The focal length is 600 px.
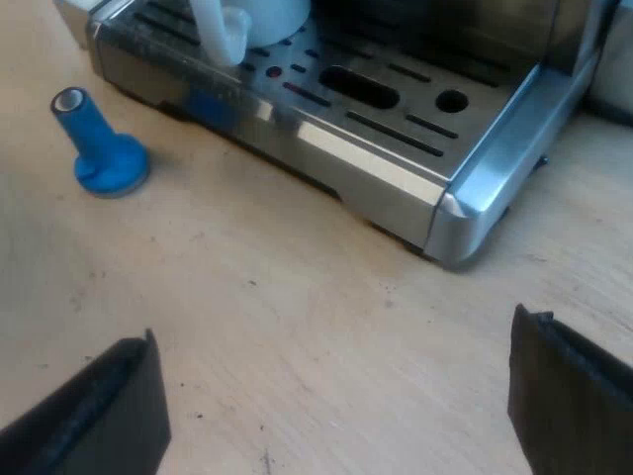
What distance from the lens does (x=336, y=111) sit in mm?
368

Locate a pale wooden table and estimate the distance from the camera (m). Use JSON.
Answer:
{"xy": [297, 327], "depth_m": 0.359}

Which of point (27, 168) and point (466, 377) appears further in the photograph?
point (27, 168)

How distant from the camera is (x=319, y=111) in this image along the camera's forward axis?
1.210ft

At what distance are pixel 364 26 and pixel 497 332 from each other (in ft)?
0.716

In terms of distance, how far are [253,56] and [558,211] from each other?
8.68 inches

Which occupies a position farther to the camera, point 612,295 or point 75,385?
point 612,295

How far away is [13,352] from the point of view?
1.201 ft

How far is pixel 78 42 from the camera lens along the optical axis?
0.509m

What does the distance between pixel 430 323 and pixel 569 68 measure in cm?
17.6

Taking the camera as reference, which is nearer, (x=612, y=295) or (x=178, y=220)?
(x=612, y=295)

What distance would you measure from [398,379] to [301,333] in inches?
2.46

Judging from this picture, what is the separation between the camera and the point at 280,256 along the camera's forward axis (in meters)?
0.387

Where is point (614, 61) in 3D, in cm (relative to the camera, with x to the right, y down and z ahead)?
(18.6, -12.0, 39.1)

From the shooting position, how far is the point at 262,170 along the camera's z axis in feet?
1.398

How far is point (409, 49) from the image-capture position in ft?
1.279

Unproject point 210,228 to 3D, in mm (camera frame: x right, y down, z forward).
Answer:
(-77, -14, 404)

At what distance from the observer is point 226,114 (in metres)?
0.401
